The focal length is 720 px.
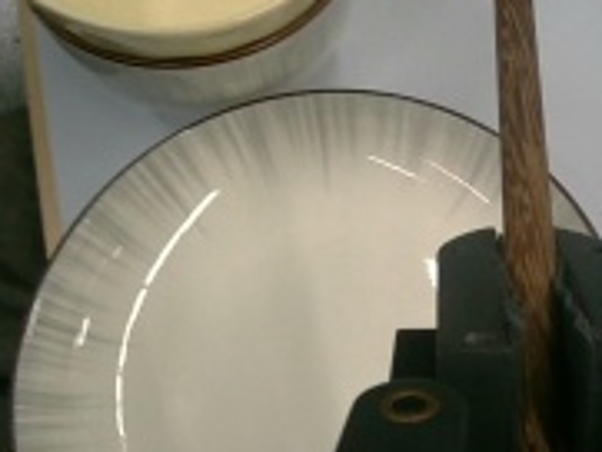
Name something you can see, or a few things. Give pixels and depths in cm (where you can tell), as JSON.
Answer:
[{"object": "white plate", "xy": [237, 300], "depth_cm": 25.6}, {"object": "brown wooden chopstick", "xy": [517, 64]}]

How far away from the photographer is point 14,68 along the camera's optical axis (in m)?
1.21

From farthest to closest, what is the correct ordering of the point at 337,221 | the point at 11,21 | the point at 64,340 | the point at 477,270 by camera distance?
the point at 11,21, the point at 337,221, the point at 64,340, the point at 477,270

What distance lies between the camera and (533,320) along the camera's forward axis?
0.09 m

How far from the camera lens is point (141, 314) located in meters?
0.25

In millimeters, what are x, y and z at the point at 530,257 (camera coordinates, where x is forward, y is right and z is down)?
(97, 32, 4)

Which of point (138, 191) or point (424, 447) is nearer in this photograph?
point (424, 447)

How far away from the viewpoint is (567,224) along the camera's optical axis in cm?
22.0

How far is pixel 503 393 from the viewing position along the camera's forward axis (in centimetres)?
7.5

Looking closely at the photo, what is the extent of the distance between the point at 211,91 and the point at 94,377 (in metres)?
0.10

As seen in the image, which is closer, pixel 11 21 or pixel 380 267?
pixel 380 267

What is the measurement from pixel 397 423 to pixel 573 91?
10.02 inches

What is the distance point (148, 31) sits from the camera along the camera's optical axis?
21.9 cm

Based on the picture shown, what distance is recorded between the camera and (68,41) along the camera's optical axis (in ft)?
0.80

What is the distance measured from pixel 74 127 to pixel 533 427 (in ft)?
0.87

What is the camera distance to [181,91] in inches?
9.85

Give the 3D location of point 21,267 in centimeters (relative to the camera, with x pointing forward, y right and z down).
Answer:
(38.5, -13.1, 2.1)

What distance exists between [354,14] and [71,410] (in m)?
0.20
